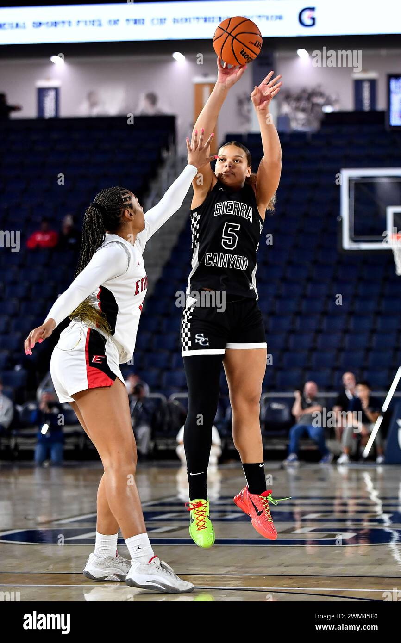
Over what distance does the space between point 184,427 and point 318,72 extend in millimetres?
19791

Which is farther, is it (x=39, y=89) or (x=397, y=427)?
(x=39, y=89)

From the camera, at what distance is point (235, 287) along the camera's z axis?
13.9ft

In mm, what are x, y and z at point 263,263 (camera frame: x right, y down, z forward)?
(1129, -1038, 15148)

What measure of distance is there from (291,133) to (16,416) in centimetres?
947

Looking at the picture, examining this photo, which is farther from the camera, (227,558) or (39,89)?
(39,89)

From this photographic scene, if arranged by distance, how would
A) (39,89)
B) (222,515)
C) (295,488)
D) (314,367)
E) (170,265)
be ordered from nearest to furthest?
(222,515), (295,488), (314,367), (170,265), (39,89)

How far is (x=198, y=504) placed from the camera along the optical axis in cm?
405

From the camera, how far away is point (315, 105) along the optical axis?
72.7ft

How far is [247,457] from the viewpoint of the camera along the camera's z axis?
4273 millimetres

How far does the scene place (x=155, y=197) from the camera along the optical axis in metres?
17.8

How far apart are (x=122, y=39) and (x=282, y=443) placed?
7640mm

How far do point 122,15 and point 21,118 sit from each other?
7832mm

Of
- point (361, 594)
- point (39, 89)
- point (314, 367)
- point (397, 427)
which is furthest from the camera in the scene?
point (39, 89)

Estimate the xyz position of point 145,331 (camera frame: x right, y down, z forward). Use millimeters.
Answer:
(-927, 176, 14320)

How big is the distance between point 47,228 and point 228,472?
23.9 feet

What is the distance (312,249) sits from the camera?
15.4 meters

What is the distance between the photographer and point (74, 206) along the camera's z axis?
55.1 feet

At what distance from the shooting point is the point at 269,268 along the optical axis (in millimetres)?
15039

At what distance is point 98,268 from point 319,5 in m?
12.1

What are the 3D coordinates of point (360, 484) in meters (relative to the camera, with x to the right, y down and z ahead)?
(1.64, 1.66, 8.65)

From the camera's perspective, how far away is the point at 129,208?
12.4 feet

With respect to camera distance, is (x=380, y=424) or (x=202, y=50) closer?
(x=380, y=424)
